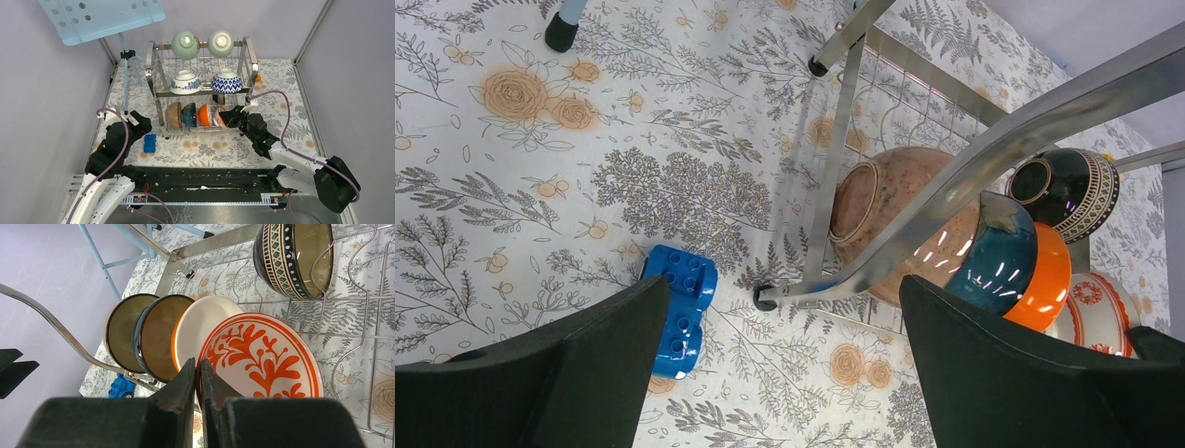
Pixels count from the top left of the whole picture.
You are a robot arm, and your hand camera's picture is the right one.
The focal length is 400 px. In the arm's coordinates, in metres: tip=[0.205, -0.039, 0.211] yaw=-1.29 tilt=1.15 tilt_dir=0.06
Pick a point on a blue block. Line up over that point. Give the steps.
Blue block: pixel (679, 308)
Going straight down, the gripper lands at: (683, 299)
Error right in the image ~ -0.003 m
Error up in the image ~ -0.007 m
Image right, in the arm's axes = (cos(yaw), sin(yaw)) = (cos(-1.29), sin(-1.29)) = (0.277, -0.961)
Image up, in the arm's axes = (-sin(yaw), cos(yaw)) = (0.961, 0.277)
Move = error right * image right + error up * image up = -0.003 * (0.277, -0.961) + (-0.007) * (0.961, 0.277) = (-0.008, 0.001) m
Goal = tip + move = (0.205, -0.039) + (-0.008, 0.001) = (0.197, -0.038) m
Length of the move = sqrt((-0.008)**2 + 0.001**2) = 0.008 m
Already lined up (within 0.02 m)? 0.008 < 0.02, so yes
